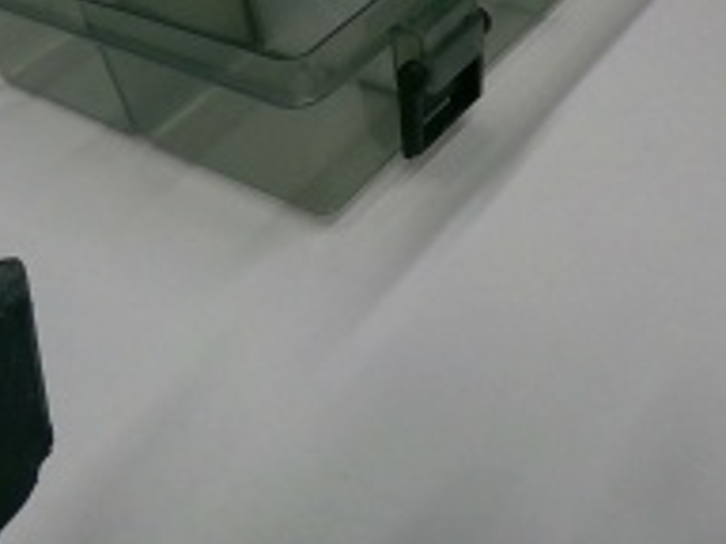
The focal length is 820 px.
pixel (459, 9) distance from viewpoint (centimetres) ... 18
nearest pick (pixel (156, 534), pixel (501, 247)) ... pixel (156, 534)
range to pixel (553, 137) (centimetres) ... 20
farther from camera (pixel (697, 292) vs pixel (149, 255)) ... pixel (149, 255)
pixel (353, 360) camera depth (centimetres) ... 16
